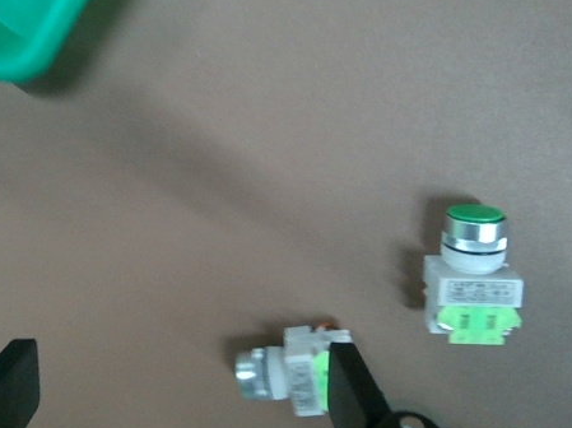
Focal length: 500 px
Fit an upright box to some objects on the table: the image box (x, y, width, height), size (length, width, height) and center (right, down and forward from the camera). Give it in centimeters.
green push button switch: [447, 204, 59, 20], [2.3, 0.4, 2.3], [8.8, -0.2, 25.0] cm

